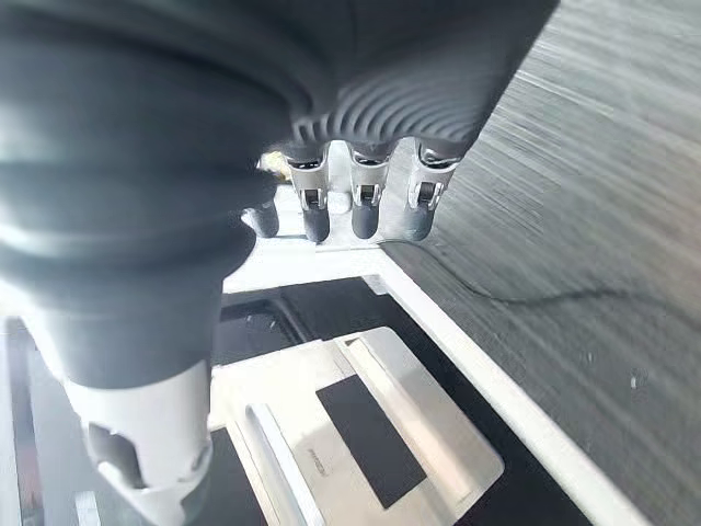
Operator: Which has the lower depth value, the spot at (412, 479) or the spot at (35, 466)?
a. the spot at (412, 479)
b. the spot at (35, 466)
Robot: b.
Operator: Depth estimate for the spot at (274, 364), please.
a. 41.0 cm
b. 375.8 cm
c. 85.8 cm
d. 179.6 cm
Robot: a.
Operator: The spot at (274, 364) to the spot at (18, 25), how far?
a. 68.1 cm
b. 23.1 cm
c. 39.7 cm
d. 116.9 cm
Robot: c.
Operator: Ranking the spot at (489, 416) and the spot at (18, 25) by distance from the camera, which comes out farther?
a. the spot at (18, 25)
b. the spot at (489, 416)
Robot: b.
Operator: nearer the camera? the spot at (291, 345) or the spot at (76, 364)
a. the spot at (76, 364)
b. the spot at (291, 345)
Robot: a.
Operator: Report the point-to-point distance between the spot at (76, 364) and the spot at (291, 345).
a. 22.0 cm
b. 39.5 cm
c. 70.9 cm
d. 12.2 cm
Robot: b.
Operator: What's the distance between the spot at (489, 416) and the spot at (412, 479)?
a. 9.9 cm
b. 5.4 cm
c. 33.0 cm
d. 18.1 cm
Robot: d.
